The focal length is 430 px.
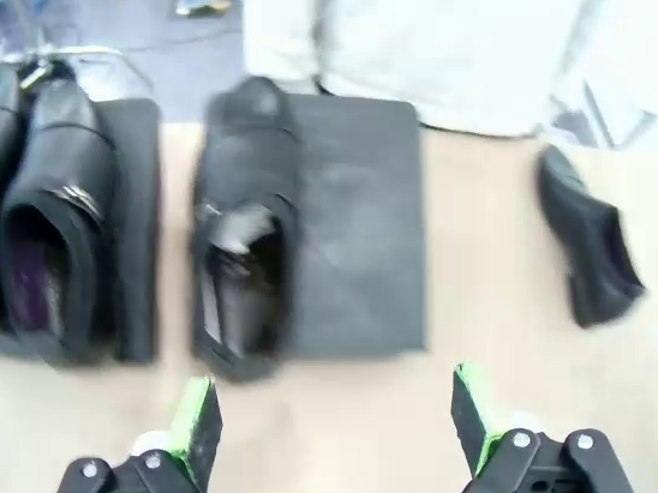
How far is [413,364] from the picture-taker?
427mm

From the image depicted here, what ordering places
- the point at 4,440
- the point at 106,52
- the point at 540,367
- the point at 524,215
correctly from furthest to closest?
the point at 106,52
the point at 524,215
the point at 540,367
the point at 4,440

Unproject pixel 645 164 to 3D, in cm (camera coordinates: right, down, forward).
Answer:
(57.6, -15.6, 63.1)

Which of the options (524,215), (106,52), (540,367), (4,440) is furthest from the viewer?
(106,52)

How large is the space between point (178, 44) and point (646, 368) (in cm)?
166.0

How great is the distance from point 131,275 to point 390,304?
228 millimetres

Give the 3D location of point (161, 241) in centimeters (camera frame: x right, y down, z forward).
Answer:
(-17.6, -0.6, 43.1)

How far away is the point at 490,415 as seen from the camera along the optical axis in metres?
0.099

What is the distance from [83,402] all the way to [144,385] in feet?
0.225

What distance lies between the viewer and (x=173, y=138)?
1.588ft

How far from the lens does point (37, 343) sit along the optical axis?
0.790ft

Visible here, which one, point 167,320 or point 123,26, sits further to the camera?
point 123,26

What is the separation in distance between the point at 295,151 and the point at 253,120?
46 mm

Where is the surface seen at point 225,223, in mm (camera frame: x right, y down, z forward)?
(-72, -16, 294)

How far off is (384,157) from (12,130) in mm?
346

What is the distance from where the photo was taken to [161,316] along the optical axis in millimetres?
405

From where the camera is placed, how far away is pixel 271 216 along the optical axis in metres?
0.294

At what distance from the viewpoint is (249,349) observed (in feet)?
0.986

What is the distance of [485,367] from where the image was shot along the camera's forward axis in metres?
0.438

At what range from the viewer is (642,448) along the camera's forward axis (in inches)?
16.79

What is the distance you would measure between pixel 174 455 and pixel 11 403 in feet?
1.314

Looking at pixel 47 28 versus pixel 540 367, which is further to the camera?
pixel 47 28

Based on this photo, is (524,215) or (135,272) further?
(524,215)
